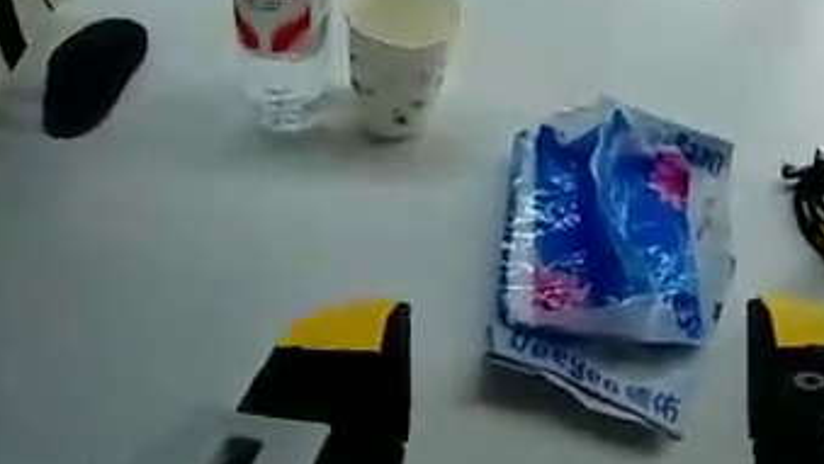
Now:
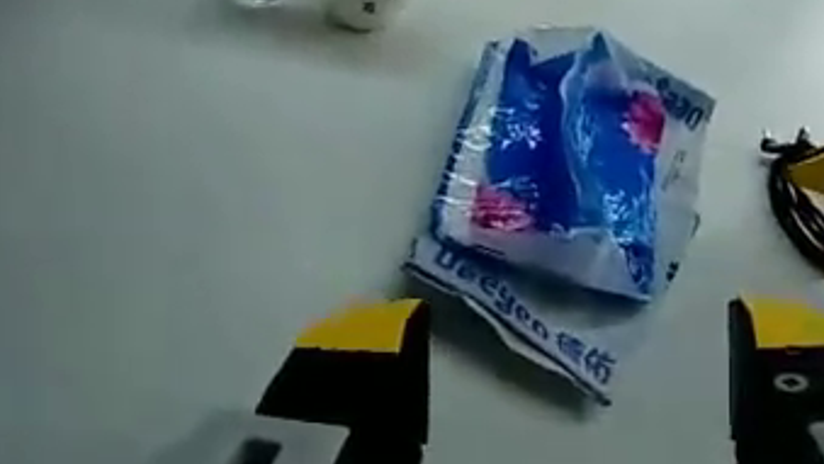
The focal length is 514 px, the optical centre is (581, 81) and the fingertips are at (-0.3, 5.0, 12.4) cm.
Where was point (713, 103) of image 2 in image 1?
[731, 147]
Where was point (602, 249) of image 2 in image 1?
[653, 309]
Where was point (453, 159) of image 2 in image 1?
[506, 250]
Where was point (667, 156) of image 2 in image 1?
[697, 207]
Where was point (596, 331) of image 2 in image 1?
[660, 378]
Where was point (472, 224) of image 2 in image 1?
[536, 307]
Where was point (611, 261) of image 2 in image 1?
[662, 317]
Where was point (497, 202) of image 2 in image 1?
[553, 282]
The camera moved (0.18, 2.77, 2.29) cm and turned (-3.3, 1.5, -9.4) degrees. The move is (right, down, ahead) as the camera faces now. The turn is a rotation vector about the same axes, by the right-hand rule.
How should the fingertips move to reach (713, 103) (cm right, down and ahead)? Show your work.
Match in image 1: (731, 147)
Lens distortion: too large to triangulate
Estimated depth ≈ 32.9 cm
Right of the camera ≈ 8.7 cm
Down from the camera ≈ 1.4 cm
From the fingertips = (right, down, depth) - fingertips = (8.7, 1.4, 32.9) - (-0.3, 5.0, 12.4) = (9.0, -3.6, 20.5) cm
If I closed now, would that point be between the fingertips? no
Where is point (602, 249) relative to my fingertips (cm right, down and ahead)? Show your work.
Match in image 1: (653, 309)
Lens distortion: too large to triangulate
Estimated depth ≈ 19.5 cm
Right of the camera ≈ 0.8 cm
Down from the camera ≈ 6.6 cm
From the fingertips = (right, down, depth) - fingertips = (0.8, 6.6, 19.5) - (-0.3, 5.0, 12.4) = (1.1, 1.6, 7.1) cm
If I closed now, would that point be between the fingertips? no
